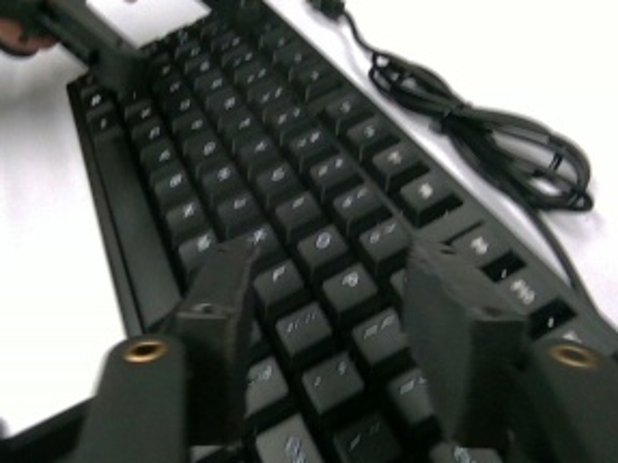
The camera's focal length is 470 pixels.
- viewer distance to the keys located at (302, 240): 167 millimetres
- viewer distance to the point at (26, 257): 207 millimetres
- viewer distance to the point at (352, 347): 140 millimetres
- viewer distance to the point at (74, 360): 169 millimetres
- viewer distance to the point at (76, 100): 256 millimetres
- viewer distance to the point at (535, 209): 173 millimetres
- the point at (175, 91) vs the point at (511, 380) farther: the point at (175, 91)
- straight-line distance the point at (352, 347) to the keys located at (302, 240): 44 millimetres
